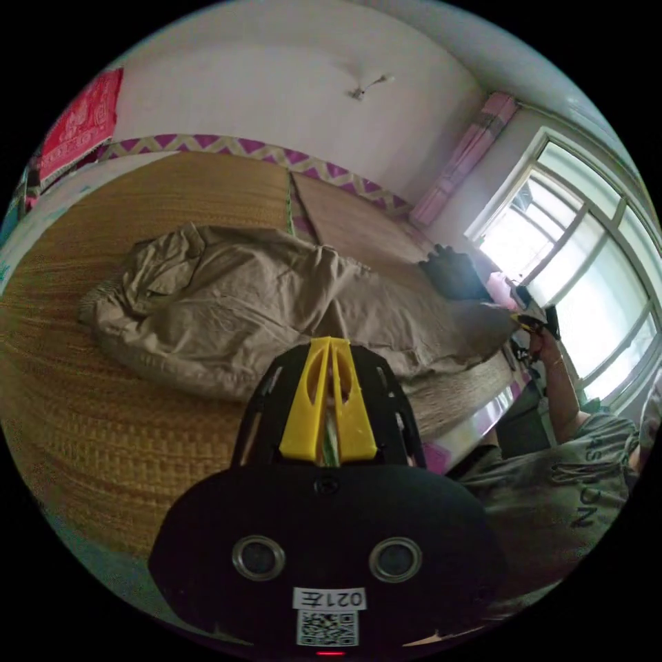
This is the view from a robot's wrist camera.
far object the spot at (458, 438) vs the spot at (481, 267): The spot at (481, 267)
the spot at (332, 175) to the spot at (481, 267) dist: 196.4 cm
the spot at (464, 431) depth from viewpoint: 49.5 cm
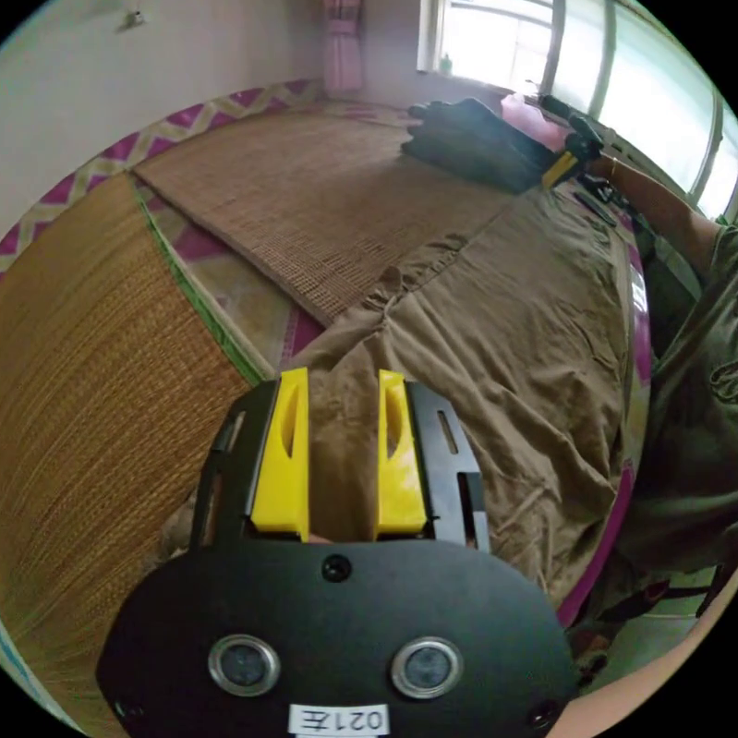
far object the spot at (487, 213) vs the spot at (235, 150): The spot at (235, 150)
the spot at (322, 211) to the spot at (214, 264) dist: 24.4 cm
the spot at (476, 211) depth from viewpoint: 53.2 cm
